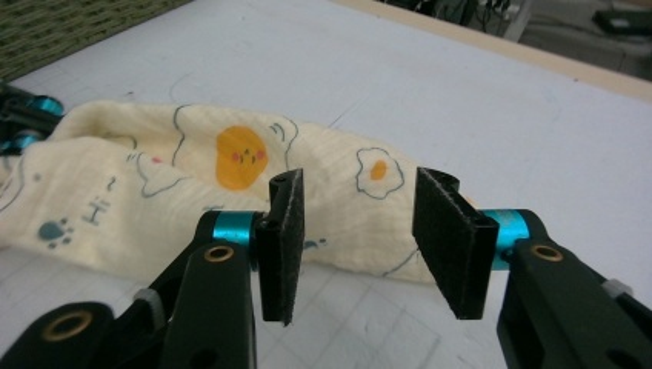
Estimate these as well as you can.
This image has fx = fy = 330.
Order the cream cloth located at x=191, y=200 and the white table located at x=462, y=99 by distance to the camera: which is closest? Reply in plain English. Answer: Of the two, the cream cloth located at x=191, y=200 and the white table located at x=462, y=99, the one nearest the camera is the cream cloth.
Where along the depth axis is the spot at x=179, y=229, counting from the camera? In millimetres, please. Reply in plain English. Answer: The depth of the spot at x=179, y=229 is 162mm.
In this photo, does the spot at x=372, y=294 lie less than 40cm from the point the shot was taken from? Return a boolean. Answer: true
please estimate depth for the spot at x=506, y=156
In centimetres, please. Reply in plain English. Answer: The spot at x=506, y=156 is at a depth of 22.8cm.
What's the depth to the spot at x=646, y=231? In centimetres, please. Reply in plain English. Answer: The distance from the camera to the spot at x=646, y=231 is 19.0cm.
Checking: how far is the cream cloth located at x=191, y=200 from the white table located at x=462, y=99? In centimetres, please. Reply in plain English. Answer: The white table located at x=462, y=99 lies at a distance from the cream cloth located at x=191, y=200 of about 21.9cm.
